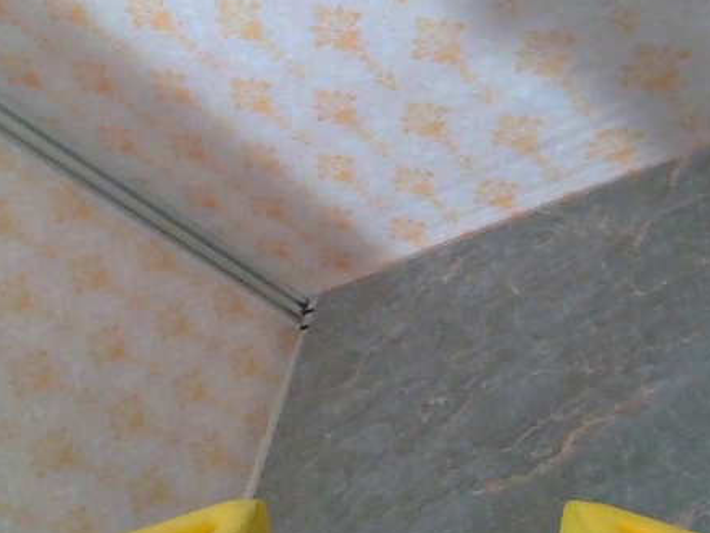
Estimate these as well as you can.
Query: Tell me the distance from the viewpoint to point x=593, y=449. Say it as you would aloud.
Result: forty-eight centimetres
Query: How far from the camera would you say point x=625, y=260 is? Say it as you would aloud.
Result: fifty-six centimetres
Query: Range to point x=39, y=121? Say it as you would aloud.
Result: eighty-three centimetres
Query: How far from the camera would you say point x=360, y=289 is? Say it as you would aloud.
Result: eighty-eight centimetres
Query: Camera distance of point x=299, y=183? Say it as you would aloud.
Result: seventy-nine centimetres
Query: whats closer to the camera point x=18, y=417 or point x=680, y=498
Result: point x=680, y=498
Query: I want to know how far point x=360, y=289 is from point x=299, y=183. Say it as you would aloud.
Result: eighteen centimetres
